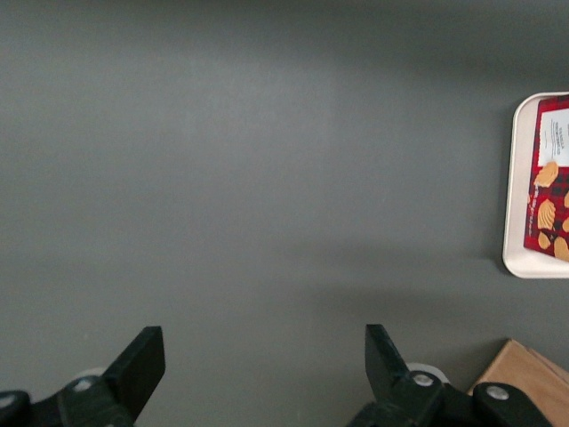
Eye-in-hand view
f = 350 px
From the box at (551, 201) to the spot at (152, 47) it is 61.0 centimetres.
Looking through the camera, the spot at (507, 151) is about 50.0 centimetres away.
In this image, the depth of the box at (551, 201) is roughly 47.1 centimetres.
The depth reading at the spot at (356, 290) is 54.6 centimetres.
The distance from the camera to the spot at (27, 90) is 53.0 centimetres.
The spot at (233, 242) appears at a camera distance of 54.6 centimetres.
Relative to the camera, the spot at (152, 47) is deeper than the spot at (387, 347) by 38.4 centimetres.
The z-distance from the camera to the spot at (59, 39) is 51.5 centimetres.
